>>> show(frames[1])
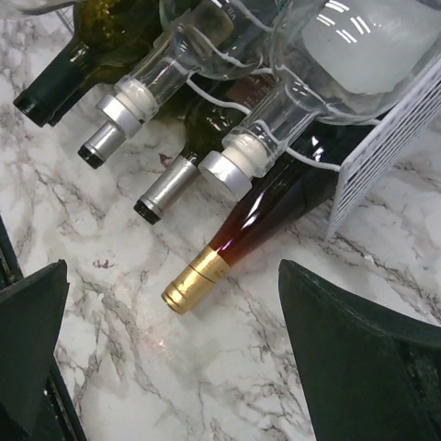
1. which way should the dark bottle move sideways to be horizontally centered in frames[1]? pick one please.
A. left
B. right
B
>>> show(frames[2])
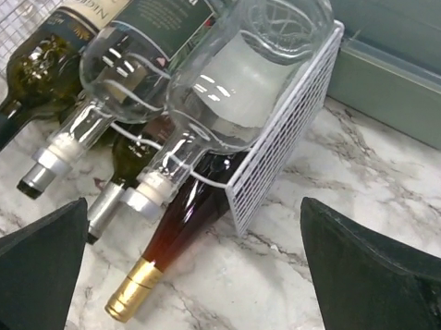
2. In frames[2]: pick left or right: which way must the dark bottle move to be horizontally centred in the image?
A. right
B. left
A
